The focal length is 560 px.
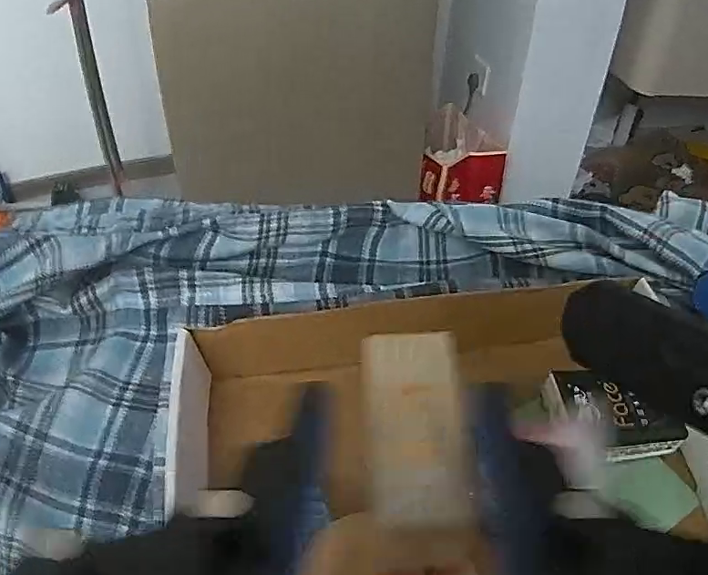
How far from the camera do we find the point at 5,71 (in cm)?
125.6

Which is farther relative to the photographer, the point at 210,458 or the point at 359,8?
the point at 359,8

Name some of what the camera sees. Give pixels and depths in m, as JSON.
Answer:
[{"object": "beige fridge", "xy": [293, 5], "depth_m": 0.867}, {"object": "pale tissue pack", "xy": [412, 424], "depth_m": 0.106}, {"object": "cardboard box", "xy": [330, 342], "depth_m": 0.269}, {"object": "red gift bag", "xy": [462, 173], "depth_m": 1.280}]

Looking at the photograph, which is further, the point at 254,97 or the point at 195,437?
the point at 254,97

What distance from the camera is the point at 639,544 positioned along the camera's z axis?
0.216 ft

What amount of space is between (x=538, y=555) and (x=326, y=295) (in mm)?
241

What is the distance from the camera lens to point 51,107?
1377mm

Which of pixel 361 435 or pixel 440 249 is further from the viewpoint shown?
pixel 440 249

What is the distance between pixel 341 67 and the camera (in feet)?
3.21

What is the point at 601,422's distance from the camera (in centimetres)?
23.1

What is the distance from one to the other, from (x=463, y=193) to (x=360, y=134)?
1.136 ft

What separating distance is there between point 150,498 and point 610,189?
1705 millimetres

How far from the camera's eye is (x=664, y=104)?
1771 millimetres

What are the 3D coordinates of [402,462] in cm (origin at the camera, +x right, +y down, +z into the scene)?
(0.9, 3.4, 10.5)

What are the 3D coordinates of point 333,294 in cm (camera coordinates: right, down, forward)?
(-1.1, 0.4, 30.4)

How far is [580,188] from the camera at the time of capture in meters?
1.60

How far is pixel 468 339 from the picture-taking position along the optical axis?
0.28m

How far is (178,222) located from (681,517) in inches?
12.06
